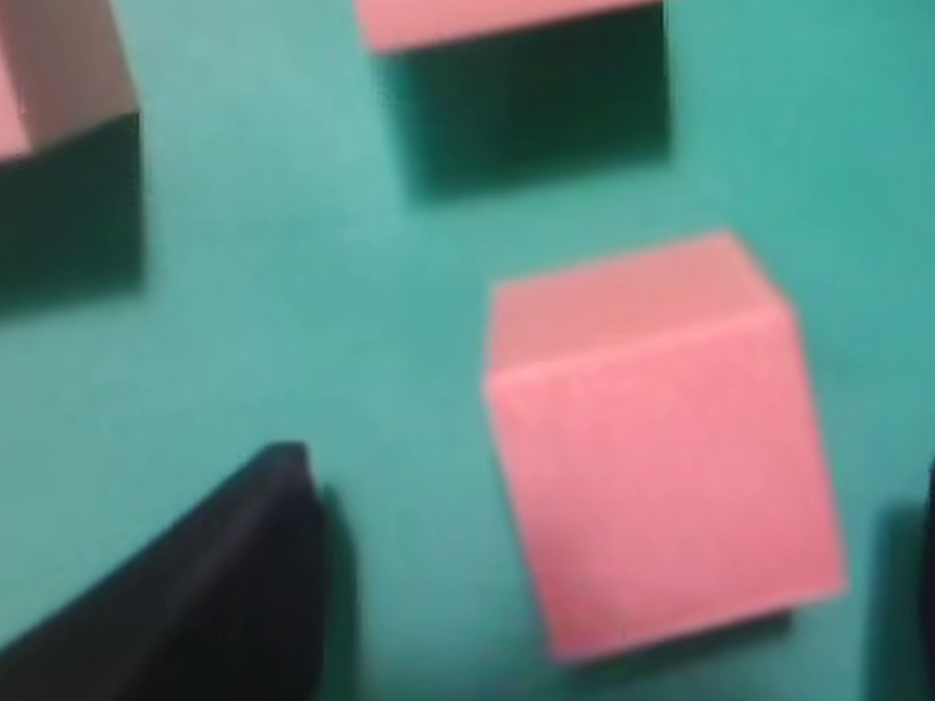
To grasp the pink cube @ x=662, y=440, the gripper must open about 3 cm.
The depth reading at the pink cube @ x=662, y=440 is 11 cm.
